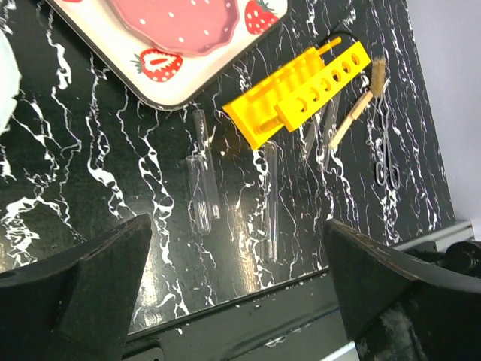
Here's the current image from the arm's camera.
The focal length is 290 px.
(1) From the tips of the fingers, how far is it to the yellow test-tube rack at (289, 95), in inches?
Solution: About 10.4 inches.
